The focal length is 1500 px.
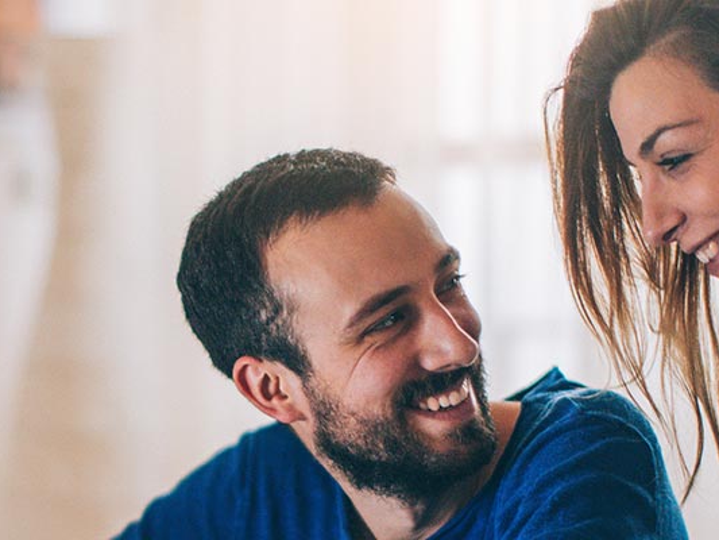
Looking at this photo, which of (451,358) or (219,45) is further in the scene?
(219,45)

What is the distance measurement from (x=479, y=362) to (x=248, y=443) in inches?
15.9

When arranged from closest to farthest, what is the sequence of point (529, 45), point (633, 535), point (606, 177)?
point (633, 535) → point (606, 177) → point (529, 45)

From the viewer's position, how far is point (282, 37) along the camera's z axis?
3795 mm

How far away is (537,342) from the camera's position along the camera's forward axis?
3526 mm

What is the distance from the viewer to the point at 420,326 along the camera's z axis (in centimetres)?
155

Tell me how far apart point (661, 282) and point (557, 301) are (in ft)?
5.71

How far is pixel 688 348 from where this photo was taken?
1.78m

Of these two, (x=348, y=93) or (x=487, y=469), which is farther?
(x=348, y=93)

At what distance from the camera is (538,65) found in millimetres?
3468

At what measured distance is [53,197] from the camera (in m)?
4.14

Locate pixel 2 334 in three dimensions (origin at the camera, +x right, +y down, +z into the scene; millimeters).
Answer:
(-1037, 187, 4283)

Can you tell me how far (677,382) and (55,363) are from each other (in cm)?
231

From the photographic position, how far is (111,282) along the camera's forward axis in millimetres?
3895

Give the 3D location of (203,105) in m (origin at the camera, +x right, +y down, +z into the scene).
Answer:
(-0.41, -0.43, 3.89)

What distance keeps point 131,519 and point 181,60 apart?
1207mm

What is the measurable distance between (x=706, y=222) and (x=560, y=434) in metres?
0.25

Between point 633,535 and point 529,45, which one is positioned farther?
point 529,45

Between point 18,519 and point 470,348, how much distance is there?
2.69 m

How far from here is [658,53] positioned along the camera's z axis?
1.53m

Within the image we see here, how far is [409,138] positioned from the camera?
3637 mm

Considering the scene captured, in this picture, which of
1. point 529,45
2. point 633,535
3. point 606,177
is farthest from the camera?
point 529,45

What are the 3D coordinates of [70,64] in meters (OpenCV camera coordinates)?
(-0.76, -0.54, 3.88)
